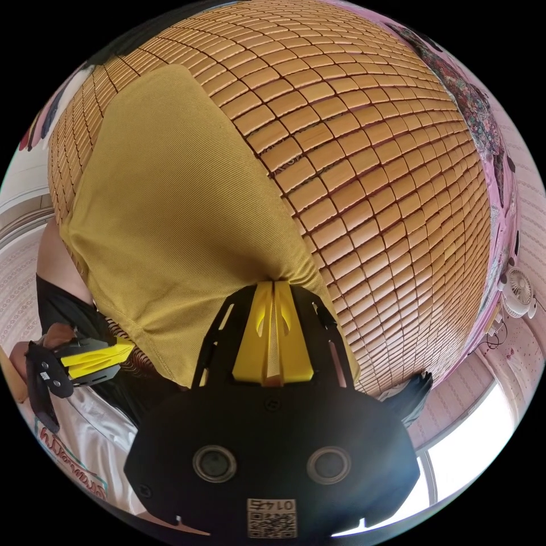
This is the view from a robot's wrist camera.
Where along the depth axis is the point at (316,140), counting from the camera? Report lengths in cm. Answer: Roughly 12.0 cm.
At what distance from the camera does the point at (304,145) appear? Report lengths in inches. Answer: Close to 4.8 in.
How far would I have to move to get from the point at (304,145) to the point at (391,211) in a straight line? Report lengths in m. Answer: 0.125 m or so.
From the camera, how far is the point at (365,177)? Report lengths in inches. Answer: It's roughly 5.3 in from the lens.
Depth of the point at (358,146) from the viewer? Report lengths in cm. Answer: 12.0 cm, roughly.
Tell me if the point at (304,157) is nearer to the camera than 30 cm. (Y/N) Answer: Y
